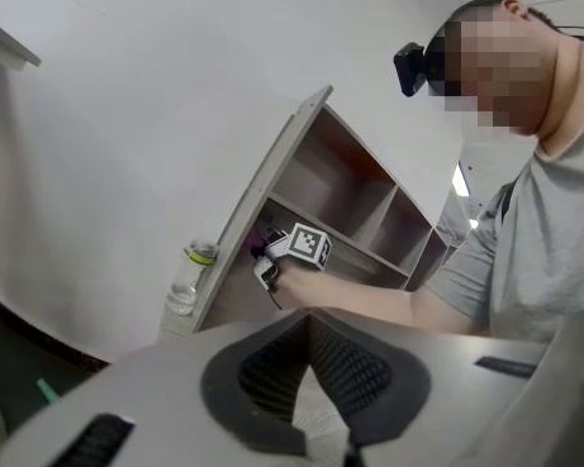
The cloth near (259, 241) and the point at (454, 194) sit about 366.6 centimeters from each other.
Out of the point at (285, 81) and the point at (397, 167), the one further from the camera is the point at (397, 167).
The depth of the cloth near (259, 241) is 40.3 centimeters.
